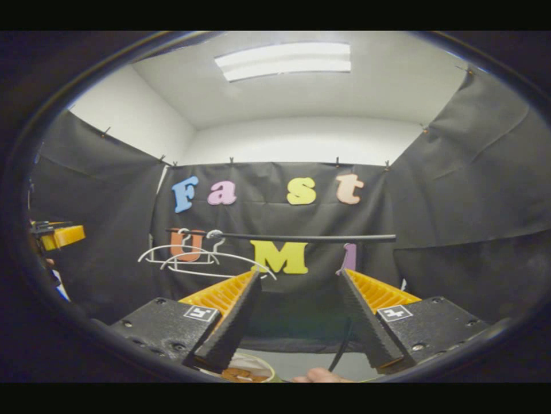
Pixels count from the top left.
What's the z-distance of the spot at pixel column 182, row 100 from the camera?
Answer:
Roughly 1.63 m.
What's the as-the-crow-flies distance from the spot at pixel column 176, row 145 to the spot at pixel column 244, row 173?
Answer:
Somewhere around 1.11 m.
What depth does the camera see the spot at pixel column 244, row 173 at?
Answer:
The depth is 1.41 m.
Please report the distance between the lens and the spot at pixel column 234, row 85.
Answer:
I'd estimate 1.55 m.
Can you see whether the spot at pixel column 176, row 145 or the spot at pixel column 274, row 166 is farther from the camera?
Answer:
It's the spot at pixel column 176, row 145.
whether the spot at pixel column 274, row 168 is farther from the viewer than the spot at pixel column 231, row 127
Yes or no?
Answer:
no
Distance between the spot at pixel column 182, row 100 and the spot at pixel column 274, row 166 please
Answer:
Looks like 1.50 m.
